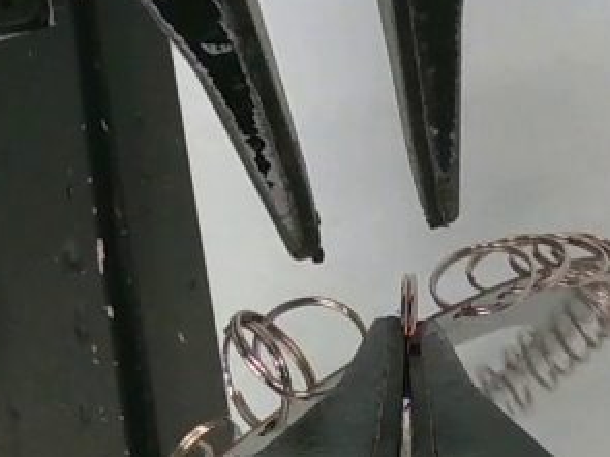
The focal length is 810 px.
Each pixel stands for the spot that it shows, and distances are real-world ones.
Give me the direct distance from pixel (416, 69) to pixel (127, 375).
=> The segment joining pixel (416, 69) and pixel (127, 375) has a length of 262 millimetres.
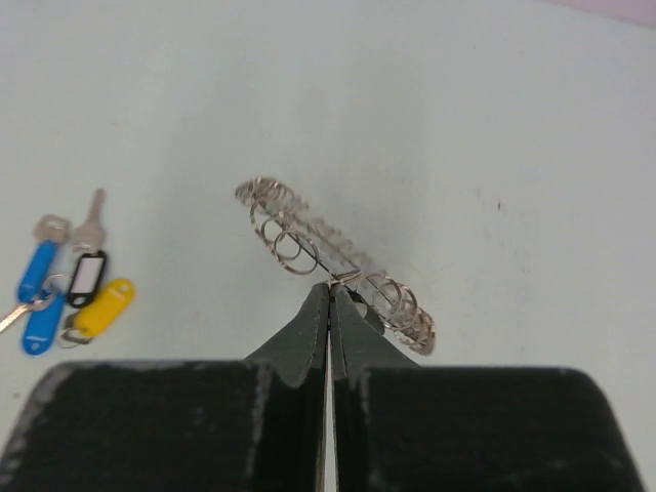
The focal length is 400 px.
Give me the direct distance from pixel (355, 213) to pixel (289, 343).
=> The segment joining pixel (355, 213) and pixel (289, 343) has a length of 258 millimetres.
